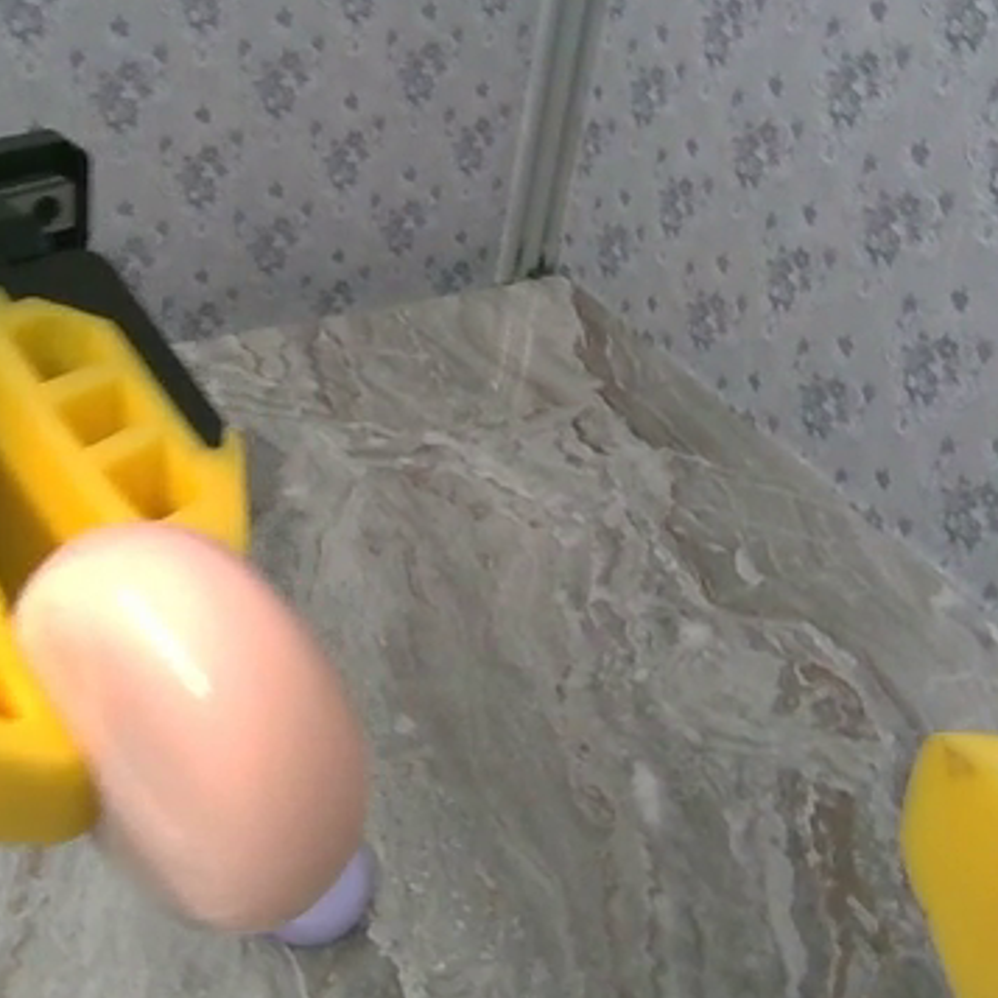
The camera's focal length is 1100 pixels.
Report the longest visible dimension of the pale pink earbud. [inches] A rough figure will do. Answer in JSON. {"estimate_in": 2}
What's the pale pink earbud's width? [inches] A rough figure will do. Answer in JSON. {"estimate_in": 1}
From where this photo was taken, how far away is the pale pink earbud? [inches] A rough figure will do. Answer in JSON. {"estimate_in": 4}
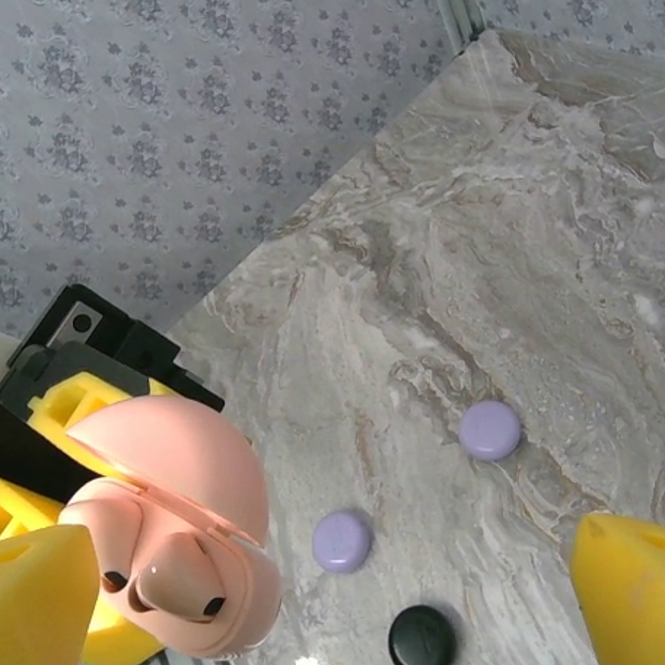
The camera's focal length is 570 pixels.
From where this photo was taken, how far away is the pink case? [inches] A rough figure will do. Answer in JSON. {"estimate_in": 4}
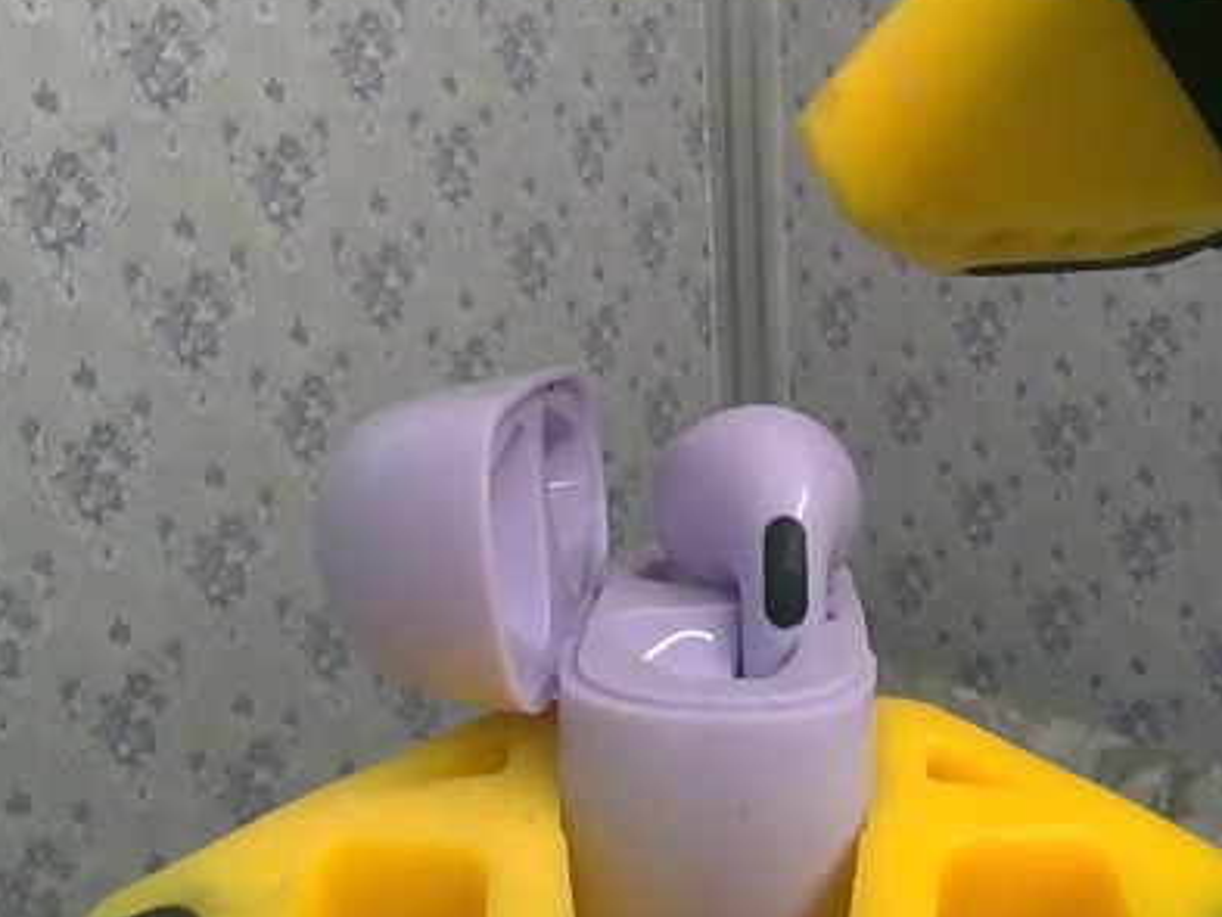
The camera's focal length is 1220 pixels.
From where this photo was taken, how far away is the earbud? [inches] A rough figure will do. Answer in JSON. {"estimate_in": 3}
